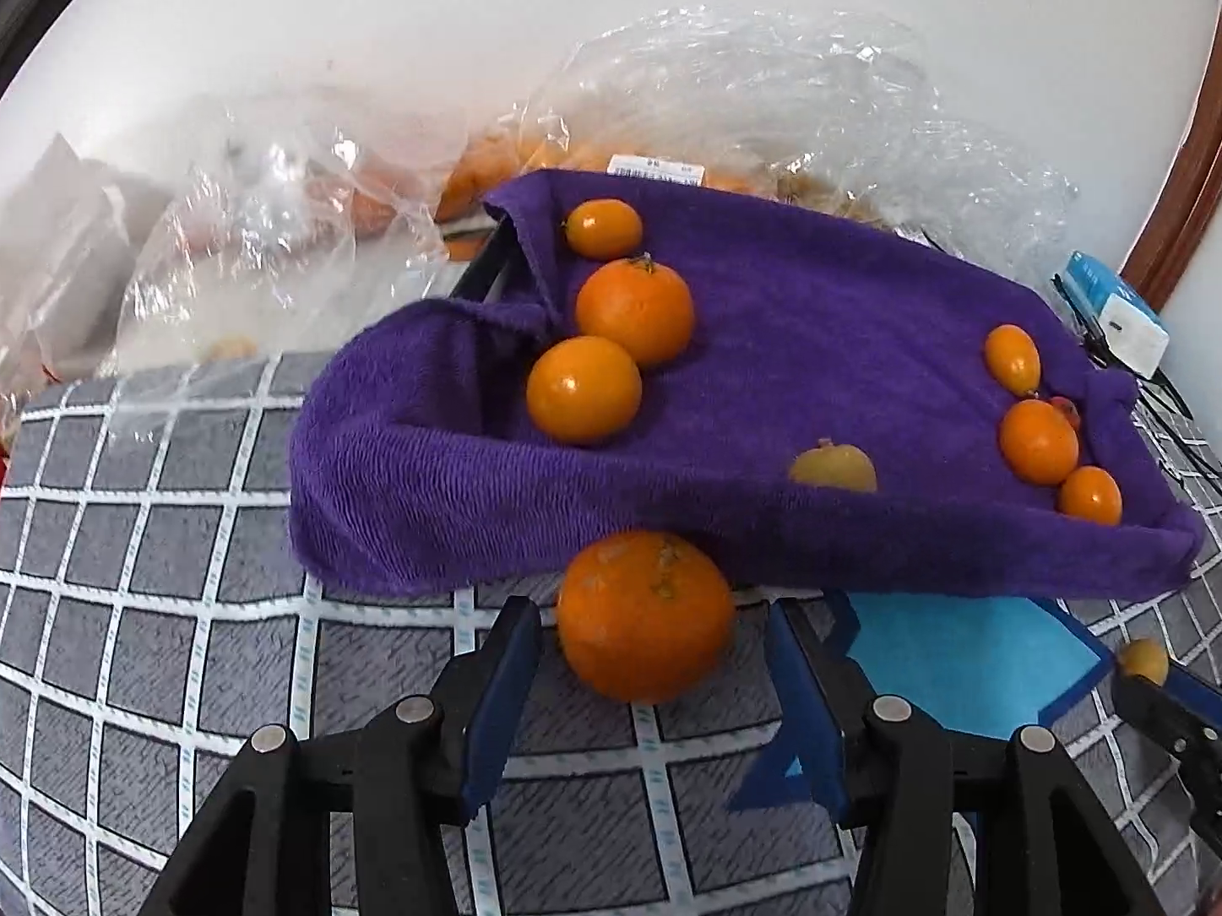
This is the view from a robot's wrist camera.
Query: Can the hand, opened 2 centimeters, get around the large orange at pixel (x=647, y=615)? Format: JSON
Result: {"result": false}
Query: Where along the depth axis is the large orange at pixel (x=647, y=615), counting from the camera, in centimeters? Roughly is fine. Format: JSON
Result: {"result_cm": 10}
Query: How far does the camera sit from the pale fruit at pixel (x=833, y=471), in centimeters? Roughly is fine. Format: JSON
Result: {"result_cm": 14}
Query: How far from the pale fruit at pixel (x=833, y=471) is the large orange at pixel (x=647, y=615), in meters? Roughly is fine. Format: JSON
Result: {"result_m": 0.07}
